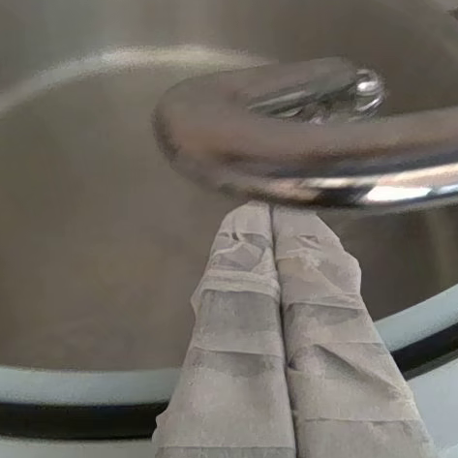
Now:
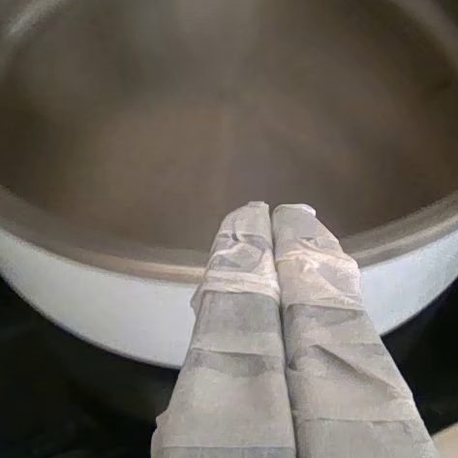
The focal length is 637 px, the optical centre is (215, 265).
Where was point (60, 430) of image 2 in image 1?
out of view
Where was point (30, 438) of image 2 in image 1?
out of view
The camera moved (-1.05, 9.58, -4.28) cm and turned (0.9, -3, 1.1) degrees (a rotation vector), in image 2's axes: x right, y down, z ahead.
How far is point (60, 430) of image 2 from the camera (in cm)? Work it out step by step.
In image 1: out of view, so can't triangulate
Depth by eye: about 30.6 cm
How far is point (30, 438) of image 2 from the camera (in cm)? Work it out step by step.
In image 1: out of view, so can't triangulate
Depth by eye: about 30.4 cm
